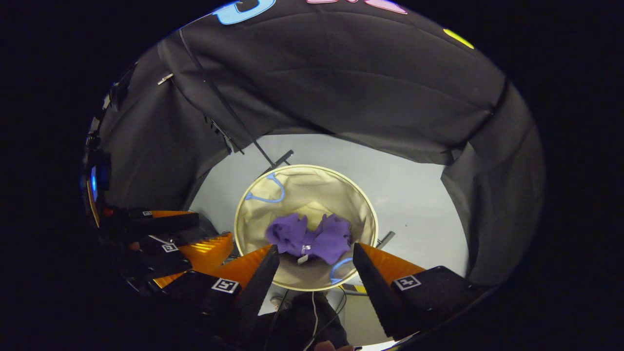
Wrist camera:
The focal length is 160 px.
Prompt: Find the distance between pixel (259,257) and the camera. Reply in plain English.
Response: The camera is 11.9 cm from pixel (259,257).

